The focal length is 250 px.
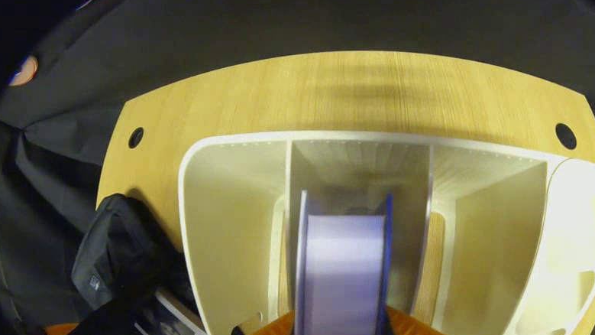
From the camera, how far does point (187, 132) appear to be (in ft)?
1.329

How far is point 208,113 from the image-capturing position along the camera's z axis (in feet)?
1.312

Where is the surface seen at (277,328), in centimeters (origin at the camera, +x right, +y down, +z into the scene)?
(-1.5, 9.8, 10.7)

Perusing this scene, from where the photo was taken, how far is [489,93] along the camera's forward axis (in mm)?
275

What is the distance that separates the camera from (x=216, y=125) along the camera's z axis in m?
0.386

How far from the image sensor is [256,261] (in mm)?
265

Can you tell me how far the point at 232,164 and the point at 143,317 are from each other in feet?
1.266

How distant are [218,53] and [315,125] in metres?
0.245

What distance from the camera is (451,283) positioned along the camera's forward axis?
227 millimetres

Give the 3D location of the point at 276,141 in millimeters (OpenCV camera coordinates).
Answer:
(-12, -18, 142)

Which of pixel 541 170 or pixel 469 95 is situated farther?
pixel 469 95

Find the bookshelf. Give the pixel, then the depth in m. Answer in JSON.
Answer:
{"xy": [229, 235], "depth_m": 0.221}

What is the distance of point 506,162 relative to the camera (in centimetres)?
11.6

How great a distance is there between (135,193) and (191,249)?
0.355 m

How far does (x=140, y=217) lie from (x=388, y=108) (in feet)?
1.454

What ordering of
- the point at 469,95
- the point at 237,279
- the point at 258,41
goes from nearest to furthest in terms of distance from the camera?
the point at 237,279
the point at 469,95
the point at 258,41

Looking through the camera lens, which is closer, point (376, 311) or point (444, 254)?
point (376, 311)

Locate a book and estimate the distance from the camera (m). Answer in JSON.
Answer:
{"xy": [340, 320], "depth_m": 0.100}

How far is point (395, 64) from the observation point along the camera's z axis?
32.8cm
